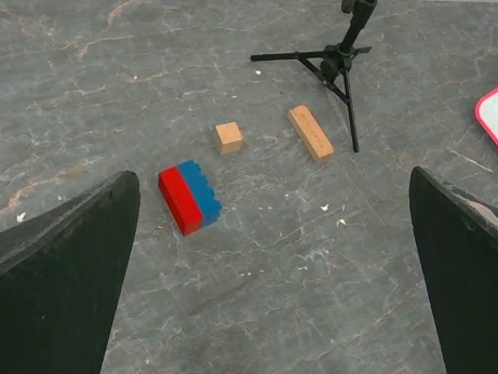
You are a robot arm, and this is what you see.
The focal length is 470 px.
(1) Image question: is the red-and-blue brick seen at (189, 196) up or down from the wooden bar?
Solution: down
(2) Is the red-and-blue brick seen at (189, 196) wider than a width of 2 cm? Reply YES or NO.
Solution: YES
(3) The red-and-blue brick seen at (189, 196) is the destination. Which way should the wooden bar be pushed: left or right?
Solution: left
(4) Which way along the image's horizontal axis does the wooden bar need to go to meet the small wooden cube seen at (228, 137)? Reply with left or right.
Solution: left
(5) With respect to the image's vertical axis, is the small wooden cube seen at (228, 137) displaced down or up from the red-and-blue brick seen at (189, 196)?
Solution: up
